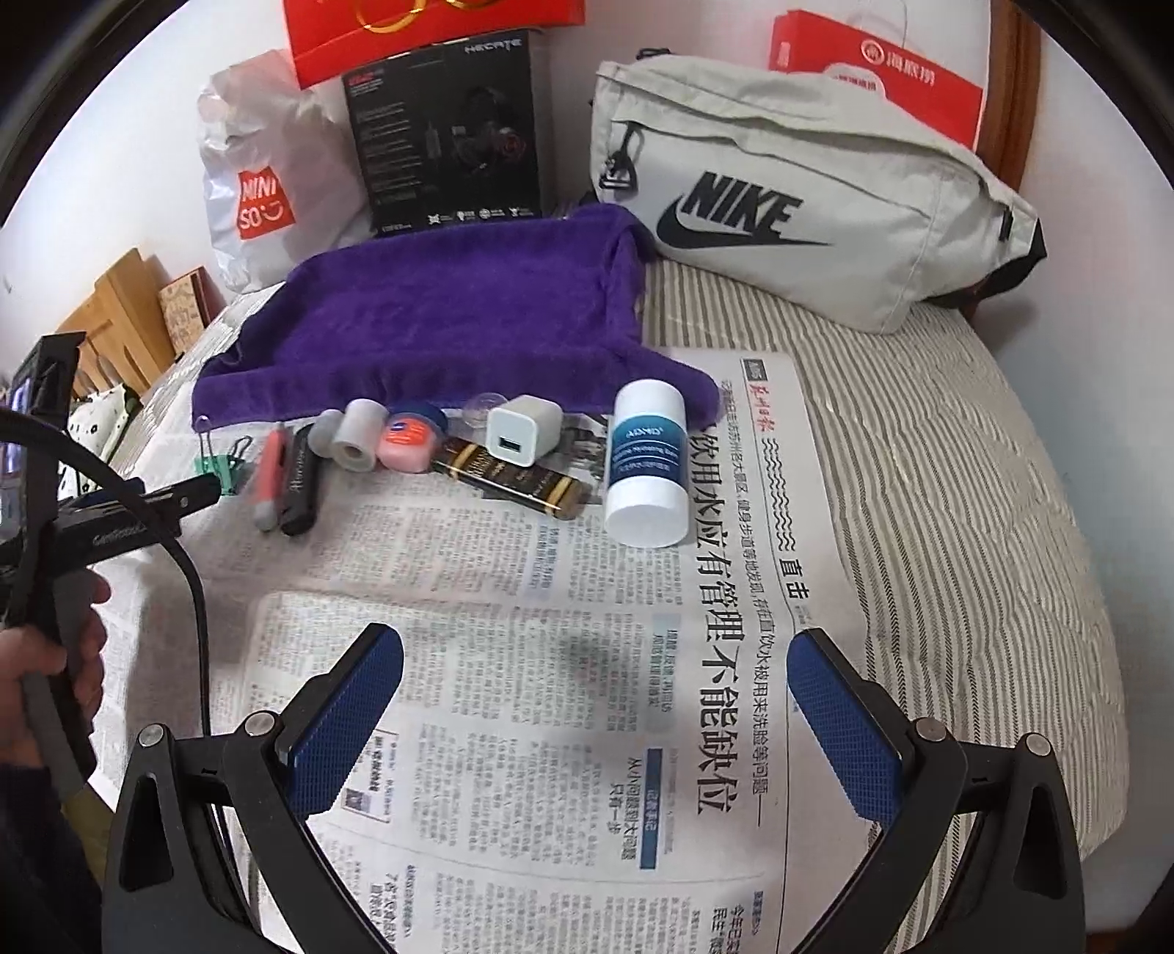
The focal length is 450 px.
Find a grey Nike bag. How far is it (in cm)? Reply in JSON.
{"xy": [799, 197], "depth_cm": 25.4}
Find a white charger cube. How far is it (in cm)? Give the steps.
Pixel: (519, 438)
Opposite edges: (486, 421), (559, 439)
Span in pixels = sqrt((559 - 486)^2 + (439 - 421)^2) = 75 px
True span: about 3.7 cm
Distance from the camera = focal length * true span / span in pixels = 450 * 3.7 / 75 = 22.2 cm
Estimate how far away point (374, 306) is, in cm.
33.5
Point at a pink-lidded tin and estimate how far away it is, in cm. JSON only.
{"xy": [406, 442], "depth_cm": 22.0}
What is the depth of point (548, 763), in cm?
14.7
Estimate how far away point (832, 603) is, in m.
0.17
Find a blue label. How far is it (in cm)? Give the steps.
Pixel: (650, 466)
Opposite edges: (612, 449), (684, 452)
Span in pixels = sqrt((684 - 612)^2 + (452 - 449)^2) = 72 px
True span: about 3.2 cm
Distance from the camera = focal length * true span / span in pixels = 450 * 3.2 / 72 = 20.0 cm
